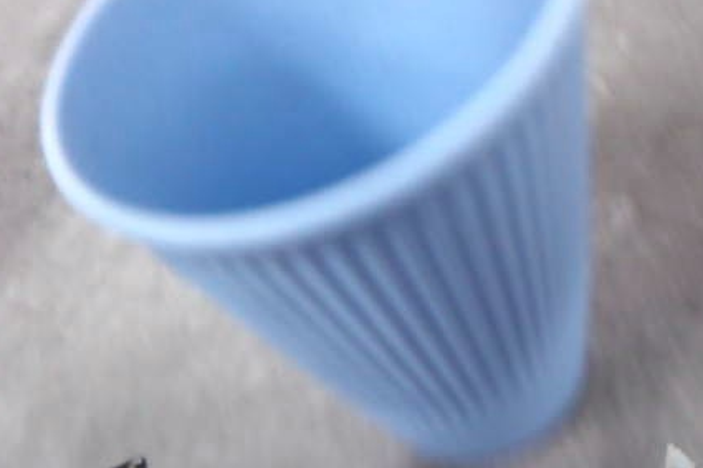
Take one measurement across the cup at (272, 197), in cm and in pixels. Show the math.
True size ≈ 7.1 cm
Edges: (66, 196), (589, 199)
Size in pixels = sqrt((589 - 66)^2 + (199 - 196)^2) = 523 px
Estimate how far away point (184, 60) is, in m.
0.125
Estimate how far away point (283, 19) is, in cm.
13.7
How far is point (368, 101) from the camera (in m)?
0.154
